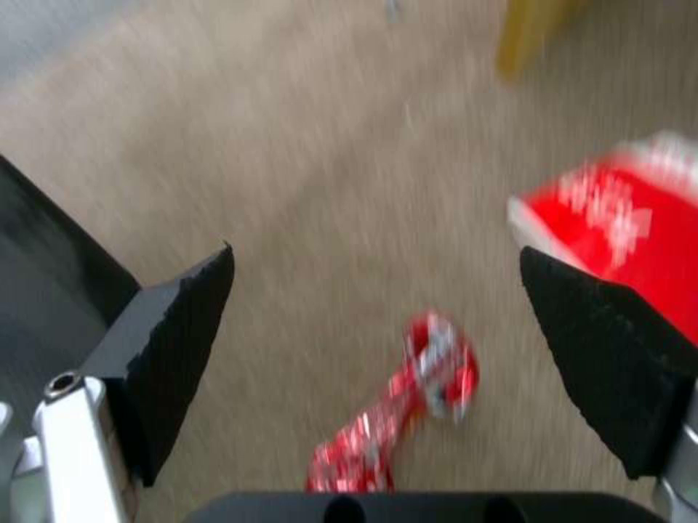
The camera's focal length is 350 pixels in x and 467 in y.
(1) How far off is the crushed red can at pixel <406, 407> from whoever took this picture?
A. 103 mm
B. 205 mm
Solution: B.
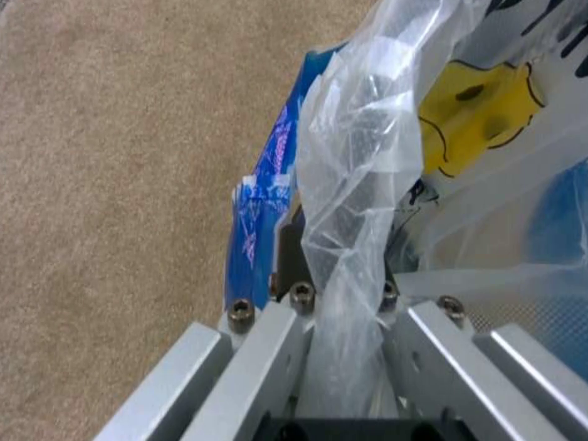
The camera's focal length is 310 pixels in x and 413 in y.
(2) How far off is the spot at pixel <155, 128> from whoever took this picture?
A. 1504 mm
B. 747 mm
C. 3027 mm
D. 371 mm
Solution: D.
